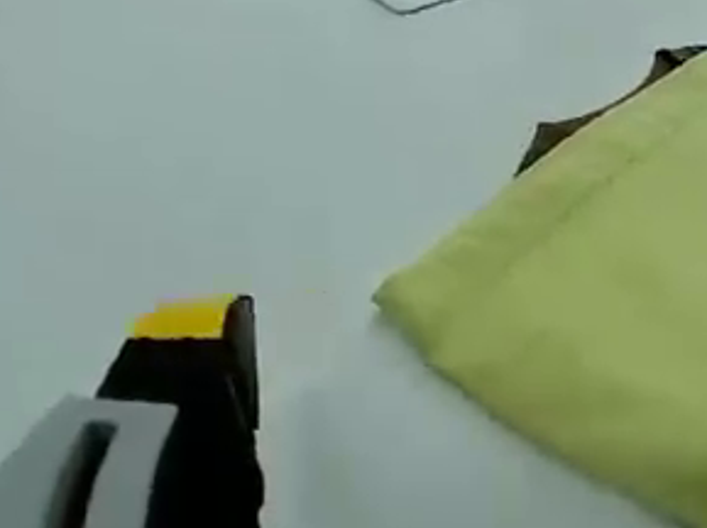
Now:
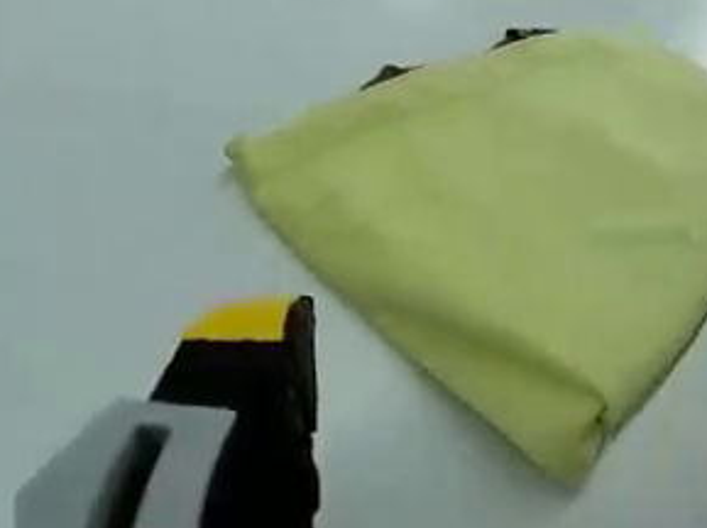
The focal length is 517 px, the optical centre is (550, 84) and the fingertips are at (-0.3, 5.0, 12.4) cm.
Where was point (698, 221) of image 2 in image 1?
out of view
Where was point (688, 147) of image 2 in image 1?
out of view
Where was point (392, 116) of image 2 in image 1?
[576, 196]
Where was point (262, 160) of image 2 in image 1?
[431, 297]
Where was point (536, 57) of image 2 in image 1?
out of view
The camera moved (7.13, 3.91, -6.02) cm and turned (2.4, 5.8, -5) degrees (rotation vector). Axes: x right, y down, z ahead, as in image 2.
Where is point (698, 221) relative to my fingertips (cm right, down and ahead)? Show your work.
Match in image 1: out of view, so can't triangulate
Depth by eye ≈ 27.2 cm
Right of the camera ≈ 8.2 cm
Down from the camera ≈ 7.6 cm
From the fingertips = (right, down, depth) - fingertips = (8.2, 7.6, 27.2) - (-0.3, 5.0, 12.4) = (8.5, 2.6, 14.8) cm
Between the fingers? no
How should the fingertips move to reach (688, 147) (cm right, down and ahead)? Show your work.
Match in image 1: out of view, so can't triangulate
Depth by eye ≈ 33.3 cm
Right of the camera ≈ 9.2 cm
Down from the camera ≈ 4.2 cm
From the fingertips = (right, down, depth) - fingertips = (9.2, 4.2, 33.3) - (-0.3, 5.0, 12.4) = (9.5, -0.8, 20.9) cm
Between the fingers? no
